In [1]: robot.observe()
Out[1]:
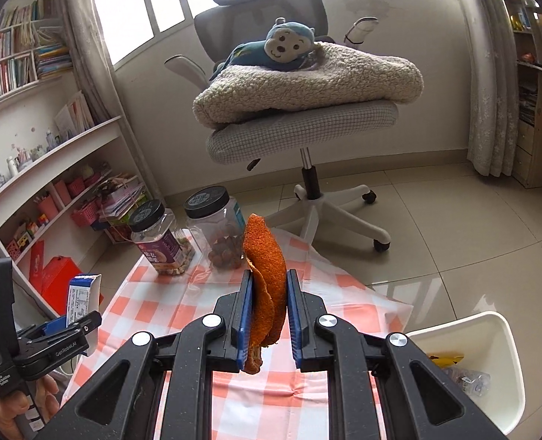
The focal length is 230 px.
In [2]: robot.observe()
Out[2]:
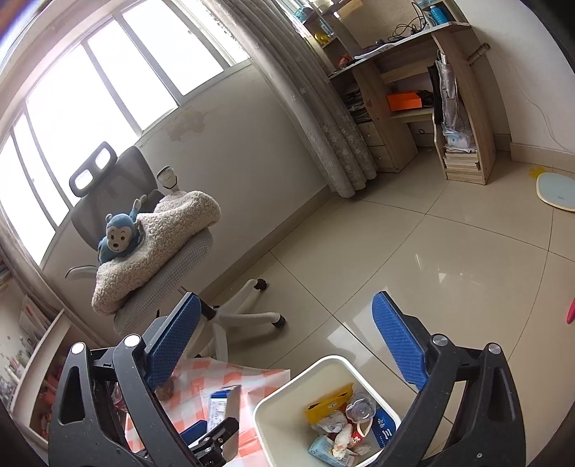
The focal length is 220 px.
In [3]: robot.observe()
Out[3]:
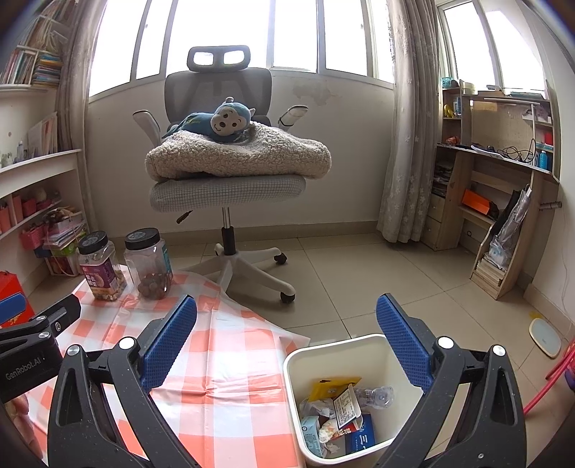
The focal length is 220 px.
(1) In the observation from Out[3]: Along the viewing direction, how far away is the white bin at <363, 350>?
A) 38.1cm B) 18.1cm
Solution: A) 38.1cm
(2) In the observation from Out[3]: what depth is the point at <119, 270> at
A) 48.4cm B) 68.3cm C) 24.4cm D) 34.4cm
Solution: A) 48.4cm
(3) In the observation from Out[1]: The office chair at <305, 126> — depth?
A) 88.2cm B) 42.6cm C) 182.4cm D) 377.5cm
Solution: B) 42.6cm
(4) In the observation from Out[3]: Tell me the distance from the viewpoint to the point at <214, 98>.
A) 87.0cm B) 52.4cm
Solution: A) 87.0cm
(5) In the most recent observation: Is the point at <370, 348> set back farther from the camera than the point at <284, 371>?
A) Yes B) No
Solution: A) Yes
